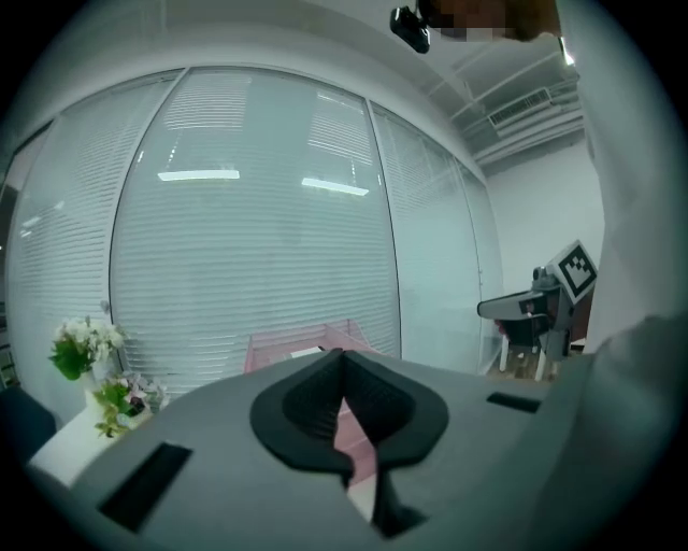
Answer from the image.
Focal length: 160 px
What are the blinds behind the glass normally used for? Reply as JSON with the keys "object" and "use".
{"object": "blinds", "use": "blocking light and giving privacy"}
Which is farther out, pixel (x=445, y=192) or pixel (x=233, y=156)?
pixel (x=445, y=192)
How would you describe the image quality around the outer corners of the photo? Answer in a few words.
Dark, with heavy fisheye distortion.
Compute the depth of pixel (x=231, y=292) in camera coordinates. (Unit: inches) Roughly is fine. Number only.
17
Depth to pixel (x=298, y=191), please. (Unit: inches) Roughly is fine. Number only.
21
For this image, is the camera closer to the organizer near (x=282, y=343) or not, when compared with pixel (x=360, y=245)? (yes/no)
yes
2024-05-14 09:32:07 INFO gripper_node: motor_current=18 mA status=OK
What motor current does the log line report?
The log line reports a motor current of 18 mA.
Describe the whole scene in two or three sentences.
A wide-angle camera looks past a gripper with dark jaws into an office-like room with glass partitions and white blinds. Flowers stand on a white surface at the left, and a pink tray-like object sits beyond the gripper. At the right there is some dark equipment and a panel with a black-and-white square marker on it.
